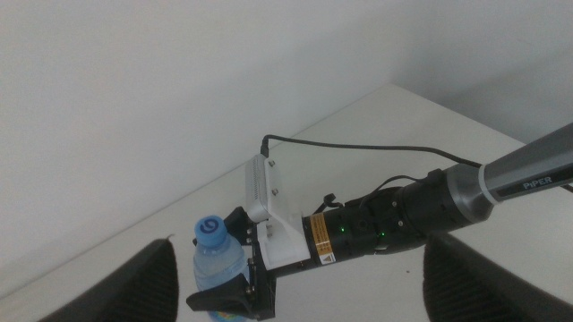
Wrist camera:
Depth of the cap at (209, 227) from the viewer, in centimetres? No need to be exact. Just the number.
42

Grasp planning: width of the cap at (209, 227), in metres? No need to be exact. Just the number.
0.03

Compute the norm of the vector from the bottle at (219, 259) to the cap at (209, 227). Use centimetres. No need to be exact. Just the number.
3

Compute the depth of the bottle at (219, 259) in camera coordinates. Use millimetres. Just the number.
416

